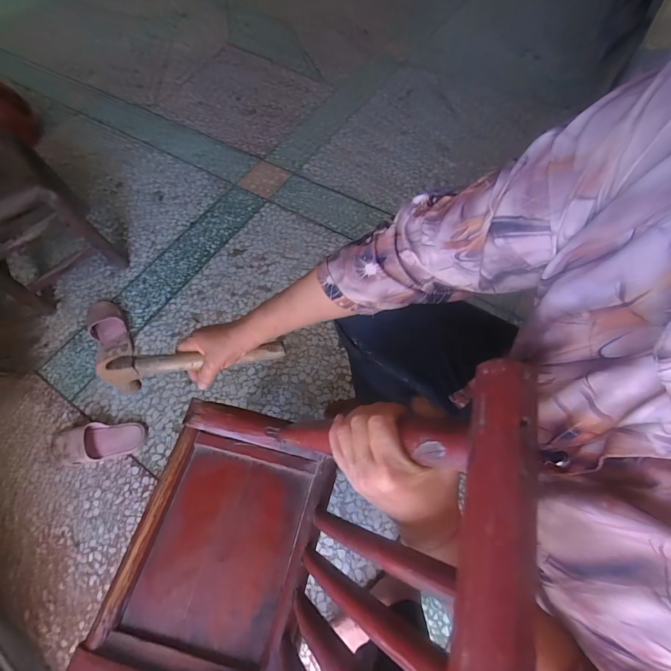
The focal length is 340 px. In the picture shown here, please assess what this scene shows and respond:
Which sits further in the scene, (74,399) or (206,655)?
(74,399)

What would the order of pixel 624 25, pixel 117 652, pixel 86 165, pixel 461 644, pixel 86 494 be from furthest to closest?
pixel 86 165 → pixel 624 25 → pixel 86 494 → pixel 117 652 → pixel 461 644

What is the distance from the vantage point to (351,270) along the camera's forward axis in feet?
1.25

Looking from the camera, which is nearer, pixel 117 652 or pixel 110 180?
pixel 117 652

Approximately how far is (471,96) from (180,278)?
1351mm

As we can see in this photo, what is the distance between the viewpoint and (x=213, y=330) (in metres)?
0.45

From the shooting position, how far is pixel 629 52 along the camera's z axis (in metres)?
1.11

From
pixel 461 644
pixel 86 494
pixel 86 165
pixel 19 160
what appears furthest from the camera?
pixel 86 165

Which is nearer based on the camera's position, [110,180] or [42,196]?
[42,196]

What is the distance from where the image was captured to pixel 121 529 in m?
0.73

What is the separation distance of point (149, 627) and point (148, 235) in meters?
1.05

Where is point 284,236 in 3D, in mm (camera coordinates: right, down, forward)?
(-162, -315, 1086)

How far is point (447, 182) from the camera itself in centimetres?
116.0

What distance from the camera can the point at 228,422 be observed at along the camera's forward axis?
1.708 feet

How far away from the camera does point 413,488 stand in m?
0.26

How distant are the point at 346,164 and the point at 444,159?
348mm

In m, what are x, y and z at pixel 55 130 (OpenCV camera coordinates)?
(-1.080, -0.789, 1.310)

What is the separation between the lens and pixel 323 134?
50.78 inches

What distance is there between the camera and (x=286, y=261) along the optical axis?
1044 millimetres

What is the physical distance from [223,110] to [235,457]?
144.1cm

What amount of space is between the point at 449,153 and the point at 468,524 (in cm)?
132.4

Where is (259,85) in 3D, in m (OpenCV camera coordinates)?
(-0.313, -1.026, 1.394)

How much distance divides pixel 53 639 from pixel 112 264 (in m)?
0.91
